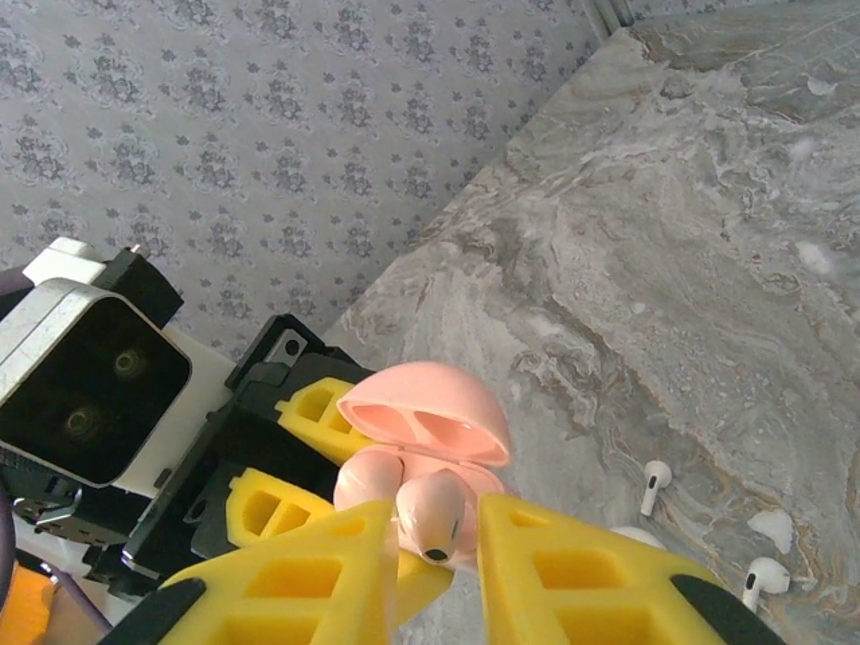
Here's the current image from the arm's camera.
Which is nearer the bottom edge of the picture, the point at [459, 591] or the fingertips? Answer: The point at [459, 591]
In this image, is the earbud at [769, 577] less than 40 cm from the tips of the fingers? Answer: Yes
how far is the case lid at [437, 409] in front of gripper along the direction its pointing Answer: About 2.2 cm
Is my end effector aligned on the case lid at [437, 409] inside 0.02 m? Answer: Yes
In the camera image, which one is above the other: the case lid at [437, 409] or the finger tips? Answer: The case lid at [437, 409]
